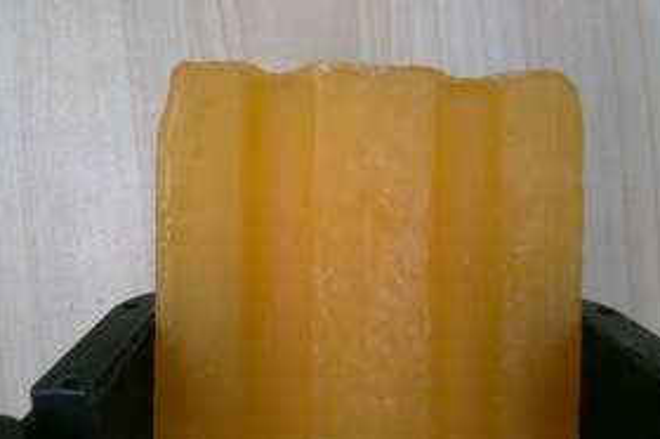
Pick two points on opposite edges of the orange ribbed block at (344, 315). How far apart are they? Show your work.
Real size ≈ 6.4 cm
Opposite edges: (159, 315), (578, 315)
Size in the image = 578 − 159 = 419 px
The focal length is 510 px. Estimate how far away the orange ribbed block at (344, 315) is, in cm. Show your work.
Distance from the camera = focal length × real size / size in the image = 510 × 6.4 / 419 = 7.8 cm
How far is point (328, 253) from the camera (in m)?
0.075
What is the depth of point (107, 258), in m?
0.165
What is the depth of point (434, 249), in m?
0.076
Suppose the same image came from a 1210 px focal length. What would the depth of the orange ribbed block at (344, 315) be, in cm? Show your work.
Distance from the camera = focal length × real size / size in the image = 1210 × 6.4 / 419 = 18.5 cm
